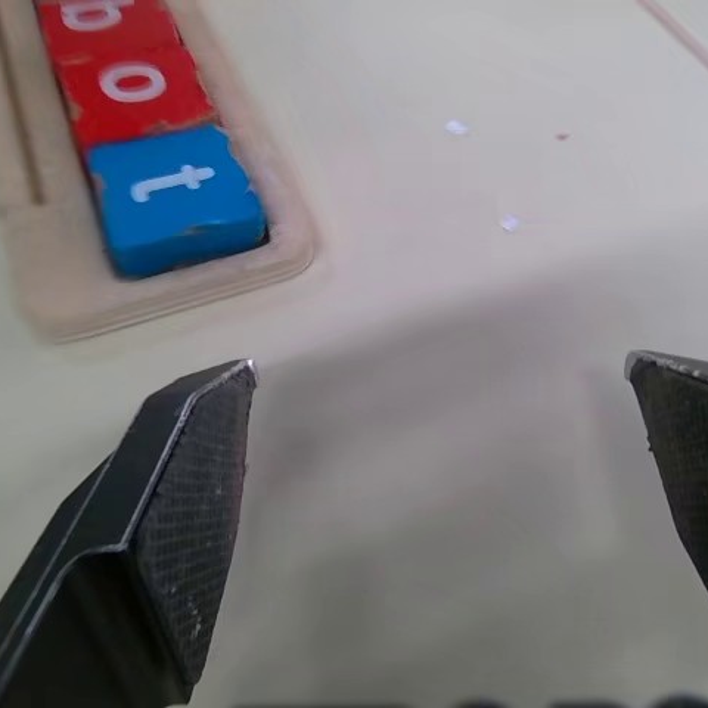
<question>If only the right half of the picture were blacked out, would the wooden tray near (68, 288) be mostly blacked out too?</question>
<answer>no</answer>
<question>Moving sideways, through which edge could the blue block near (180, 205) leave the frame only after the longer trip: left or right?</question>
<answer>right</answer>
